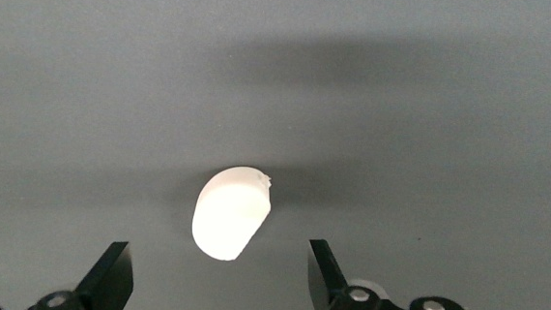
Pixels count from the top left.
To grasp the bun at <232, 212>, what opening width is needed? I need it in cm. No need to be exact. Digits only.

5

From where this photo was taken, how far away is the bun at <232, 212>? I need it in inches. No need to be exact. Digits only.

10

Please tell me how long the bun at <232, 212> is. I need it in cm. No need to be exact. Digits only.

7

